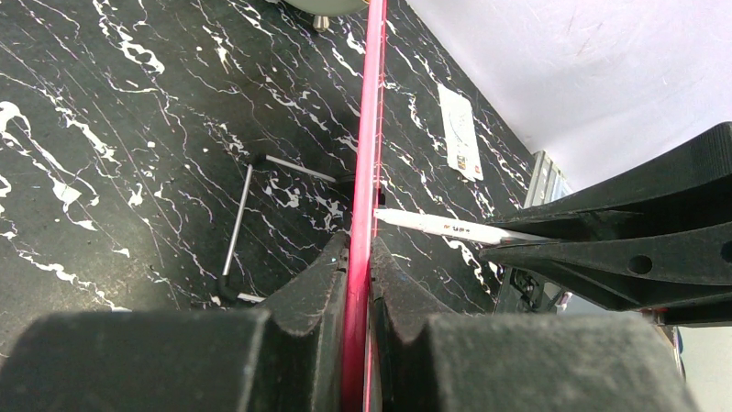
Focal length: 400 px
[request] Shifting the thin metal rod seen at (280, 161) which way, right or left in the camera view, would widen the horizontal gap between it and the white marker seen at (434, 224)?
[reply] left
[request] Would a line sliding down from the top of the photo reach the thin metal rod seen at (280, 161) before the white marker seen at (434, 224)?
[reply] yes
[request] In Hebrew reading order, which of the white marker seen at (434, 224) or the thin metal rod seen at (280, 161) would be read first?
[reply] the white marker
